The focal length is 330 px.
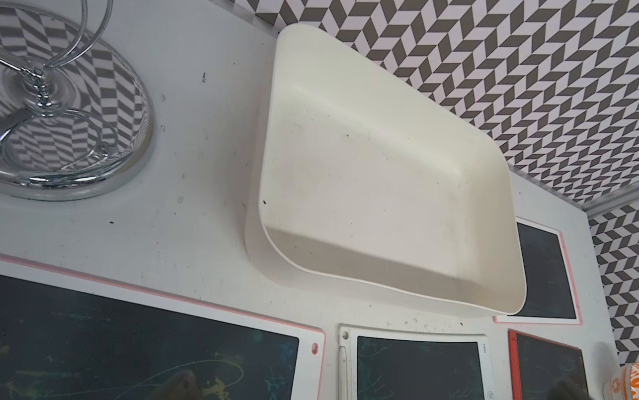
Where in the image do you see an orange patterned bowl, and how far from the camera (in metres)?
(631, 398), 0.535 metres

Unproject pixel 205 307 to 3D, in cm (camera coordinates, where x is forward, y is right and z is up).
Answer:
(31.3, -10.7, -9.6)

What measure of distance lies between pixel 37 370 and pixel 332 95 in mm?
406

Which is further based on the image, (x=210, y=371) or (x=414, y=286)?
(x=414, y=286)

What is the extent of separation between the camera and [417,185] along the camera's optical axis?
51.7 centimetres

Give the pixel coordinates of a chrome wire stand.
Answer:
(18, 97)

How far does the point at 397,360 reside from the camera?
39.1 centimetres

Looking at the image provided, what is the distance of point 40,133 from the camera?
0.960 feet

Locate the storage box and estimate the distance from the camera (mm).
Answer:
(384, 180), 483 mm

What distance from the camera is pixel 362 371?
360mm

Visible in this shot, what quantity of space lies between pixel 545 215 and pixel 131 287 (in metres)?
0.786

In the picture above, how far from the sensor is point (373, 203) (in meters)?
0.457

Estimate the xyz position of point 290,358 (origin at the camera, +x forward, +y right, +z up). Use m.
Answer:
(0.330, -0.029, -0.154)

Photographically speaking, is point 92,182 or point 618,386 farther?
point 618,386

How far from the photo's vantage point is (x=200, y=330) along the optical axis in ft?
0.994

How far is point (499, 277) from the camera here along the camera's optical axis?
0.472m

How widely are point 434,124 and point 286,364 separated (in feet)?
1.253

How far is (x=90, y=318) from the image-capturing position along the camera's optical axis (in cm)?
27.1

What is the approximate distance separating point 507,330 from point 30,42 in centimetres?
68.2

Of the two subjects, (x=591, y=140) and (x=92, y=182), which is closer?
(x=92, y=182)
